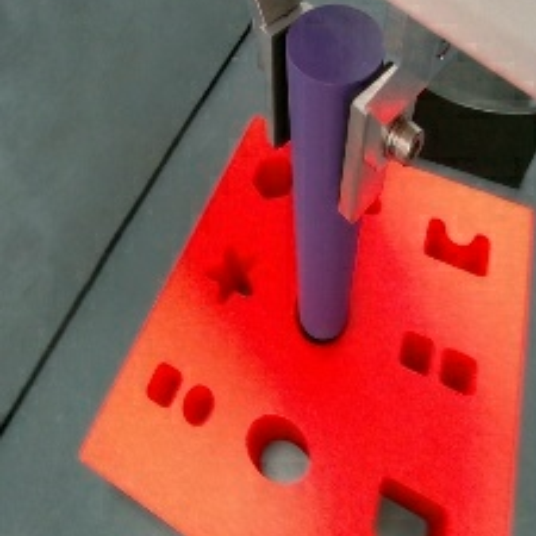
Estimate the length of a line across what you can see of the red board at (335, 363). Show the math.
True size ~ 23.1 cm
Opposite edges: (155, 306), (519, 421)
Size in pixels = sqrt((519 - 155)**2 + (421 - 306)**2) = 382 px
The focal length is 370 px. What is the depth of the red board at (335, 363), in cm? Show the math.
Depth = focal length * true size / size in pixels = 370 * 23.1 / 382 = 22.4 cm
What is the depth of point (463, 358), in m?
0.229
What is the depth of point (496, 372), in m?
0.221
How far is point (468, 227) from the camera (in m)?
0.265
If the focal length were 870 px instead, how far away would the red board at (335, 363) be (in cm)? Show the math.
Depth = focal length * true size / size in pixels = 870 * 23.1 / 382 = 52.6 cm
